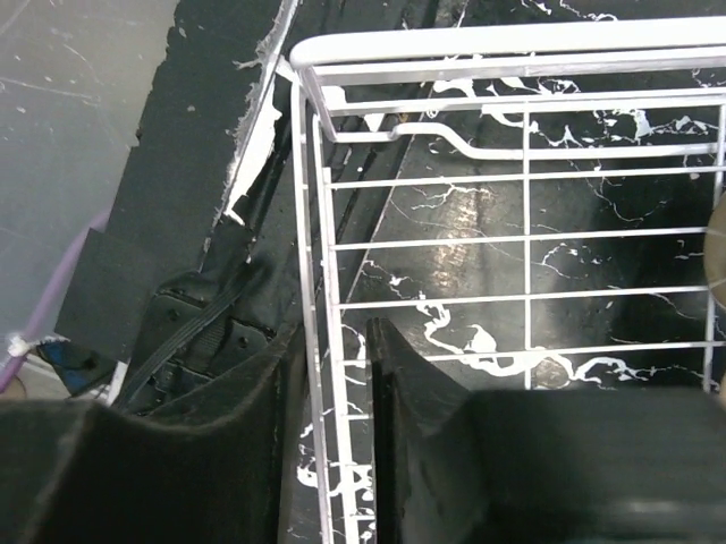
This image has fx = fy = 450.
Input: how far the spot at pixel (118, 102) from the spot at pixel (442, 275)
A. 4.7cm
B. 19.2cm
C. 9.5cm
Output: B
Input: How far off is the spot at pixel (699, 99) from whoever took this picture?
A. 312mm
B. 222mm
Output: B
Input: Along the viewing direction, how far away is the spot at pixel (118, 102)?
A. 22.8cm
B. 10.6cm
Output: A
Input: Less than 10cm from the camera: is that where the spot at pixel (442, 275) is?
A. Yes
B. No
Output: B
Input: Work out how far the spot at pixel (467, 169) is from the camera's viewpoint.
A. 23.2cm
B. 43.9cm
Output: A
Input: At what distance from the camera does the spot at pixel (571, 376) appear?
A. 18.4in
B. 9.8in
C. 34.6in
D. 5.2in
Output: B
